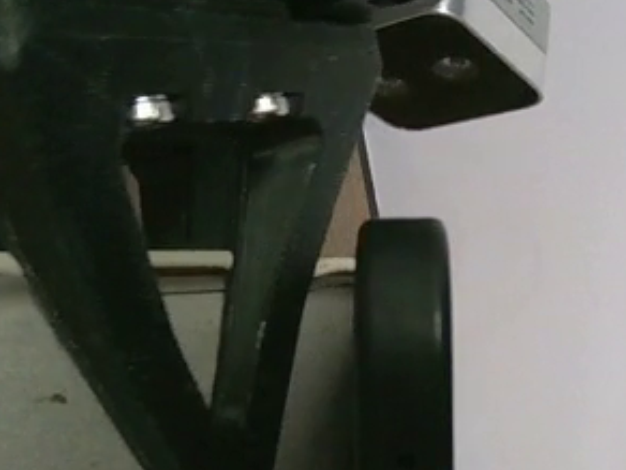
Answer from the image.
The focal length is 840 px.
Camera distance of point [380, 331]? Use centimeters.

8.3 cm

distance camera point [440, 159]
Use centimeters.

62.6 cm

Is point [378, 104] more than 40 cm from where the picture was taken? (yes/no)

no

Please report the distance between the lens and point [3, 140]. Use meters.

0.101 m

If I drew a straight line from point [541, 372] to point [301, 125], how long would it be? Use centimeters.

48.0 cm

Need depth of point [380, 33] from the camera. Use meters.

0.167 m

